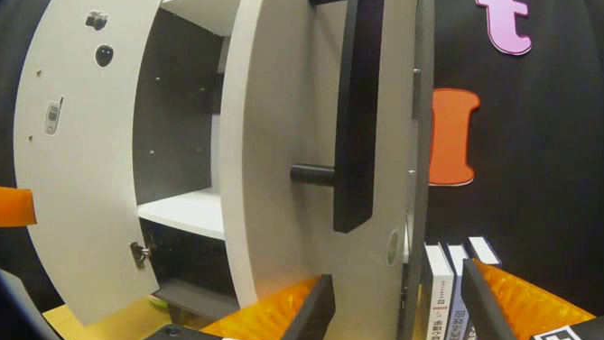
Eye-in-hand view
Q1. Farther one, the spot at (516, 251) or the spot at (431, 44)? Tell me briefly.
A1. Probably the spot at (516, 251).

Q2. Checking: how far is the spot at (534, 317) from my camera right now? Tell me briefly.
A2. Close to 0.067 metres.

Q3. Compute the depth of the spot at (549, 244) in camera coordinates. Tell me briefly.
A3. Close to 0.628 metres.

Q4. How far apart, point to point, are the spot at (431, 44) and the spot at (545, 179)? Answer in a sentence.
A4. The distance is about 0.690 metres.

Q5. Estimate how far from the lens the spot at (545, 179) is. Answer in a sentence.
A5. The spot at (545, 179) sits about 0.616 metres away.

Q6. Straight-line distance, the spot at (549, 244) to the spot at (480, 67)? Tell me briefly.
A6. 0.687 metres or so.

